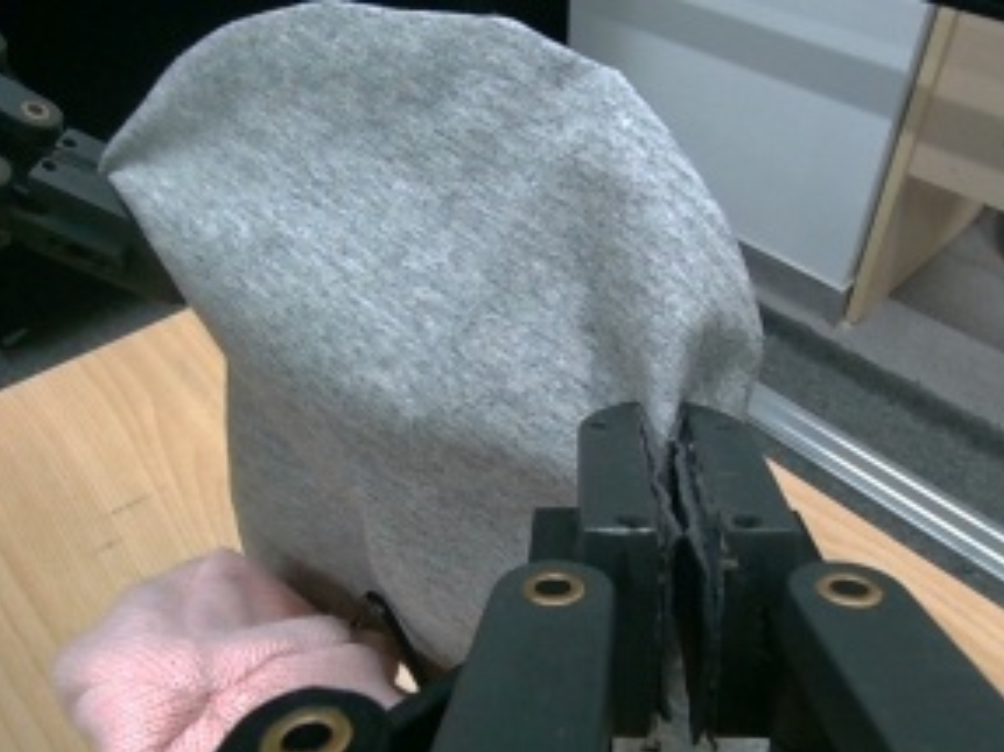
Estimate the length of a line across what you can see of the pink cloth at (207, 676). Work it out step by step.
Real size ≈ 5.3 cm
Edges: (92, 741), (318, 615)
Size in pixels = √((318 − 92)² + (741 − 615)²) = 259 px
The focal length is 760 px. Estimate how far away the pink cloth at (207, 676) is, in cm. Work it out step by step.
Distance = focal length × real size / size in pixels = 760 × 5.3 / 259 = 15.6 cm
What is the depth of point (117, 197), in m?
0.167
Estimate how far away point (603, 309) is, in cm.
12.4
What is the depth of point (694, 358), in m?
0.116
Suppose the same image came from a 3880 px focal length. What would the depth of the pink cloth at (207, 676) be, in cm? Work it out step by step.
Distance = focal length × real size / size in pixels = 3880 × 5.3 / 259 = 79.4 cm
